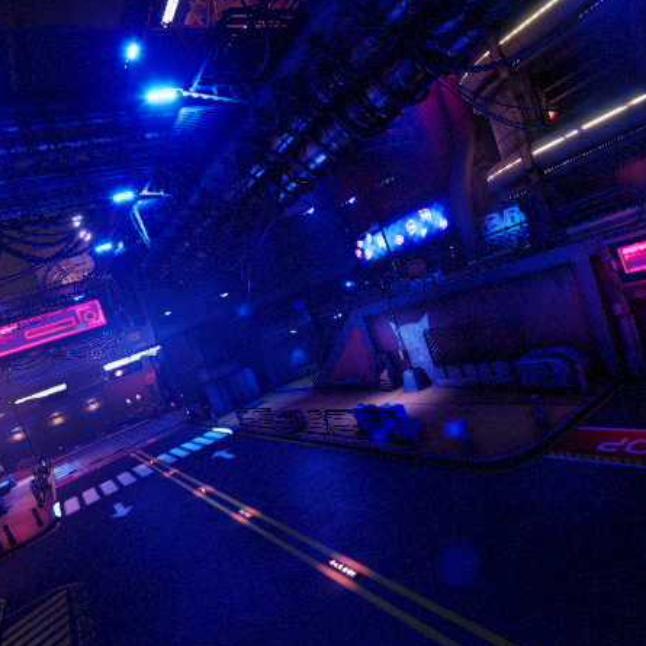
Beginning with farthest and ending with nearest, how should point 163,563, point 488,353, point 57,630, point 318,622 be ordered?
point 488,353
point 163,563
point 57,630
point 318,622

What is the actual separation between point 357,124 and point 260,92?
3.10 m

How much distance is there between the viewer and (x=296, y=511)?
1440 cm

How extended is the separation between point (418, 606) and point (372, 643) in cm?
112

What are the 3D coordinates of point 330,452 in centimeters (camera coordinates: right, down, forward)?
(32, 543, 1891)

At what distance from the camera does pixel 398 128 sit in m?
34.7

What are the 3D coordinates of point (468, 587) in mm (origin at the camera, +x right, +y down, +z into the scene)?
(2757, 5024, 8335)

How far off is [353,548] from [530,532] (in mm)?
4214

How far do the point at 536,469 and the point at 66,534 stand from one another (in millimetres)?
20675

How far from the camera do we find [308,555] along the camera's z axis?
11548mm

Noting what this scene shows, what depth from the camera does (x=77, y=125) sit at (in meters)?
23.4

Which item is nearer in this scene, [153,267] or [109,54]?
[109,54]

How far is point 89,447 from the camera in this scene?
48.3 metres

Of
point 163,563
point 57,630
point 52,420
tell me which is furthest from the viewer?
point 52,420

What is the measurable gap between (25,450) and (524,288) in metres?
68.4

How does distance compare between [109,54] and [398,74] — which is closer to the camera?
[398,74]

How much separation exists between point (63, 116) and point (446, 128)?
25.5 meters

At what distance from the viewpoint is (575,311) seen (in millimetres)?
16004

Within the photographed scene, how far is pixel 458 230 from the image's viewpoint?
33.6 meters

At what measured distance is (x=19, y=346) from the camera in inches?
1860

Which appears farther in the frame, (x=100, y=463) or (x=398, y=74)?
(x=100, y=463)

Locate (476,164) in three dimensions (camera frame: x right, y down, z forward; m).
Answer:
(11.11, -11.19, 34.21)

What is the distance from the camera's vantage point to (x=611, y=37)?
18280mm
